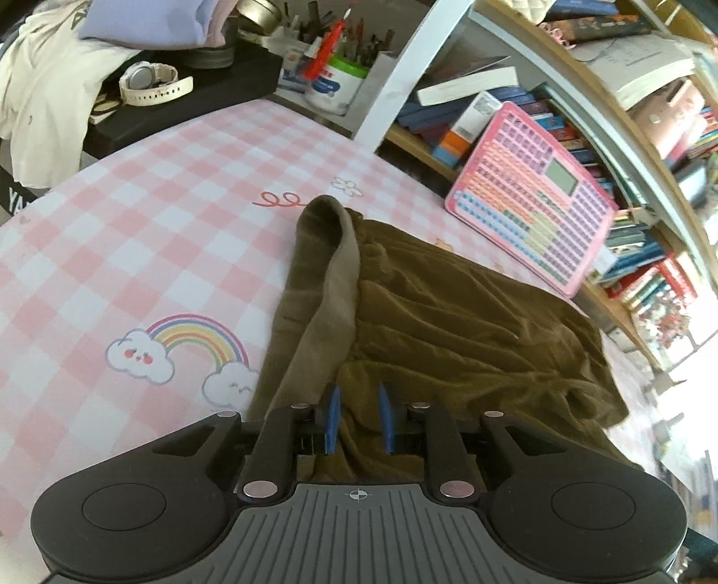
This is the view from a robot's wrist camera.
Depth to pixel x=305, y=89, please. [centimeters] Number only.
50.5
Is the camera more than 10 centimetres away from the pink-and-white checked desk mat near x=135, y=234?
Yes.
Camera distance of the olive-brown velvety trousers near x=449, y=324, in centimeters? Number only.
26.9
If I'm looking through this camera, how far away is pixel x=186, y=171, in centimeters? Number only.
26.6
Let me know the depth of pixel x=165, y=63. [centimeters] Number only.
29.3
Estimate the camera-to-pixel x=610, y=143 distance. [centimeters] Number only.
46.7
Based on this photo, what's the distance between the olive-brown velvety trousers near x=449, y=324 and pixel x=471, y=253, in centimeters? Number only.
20.8
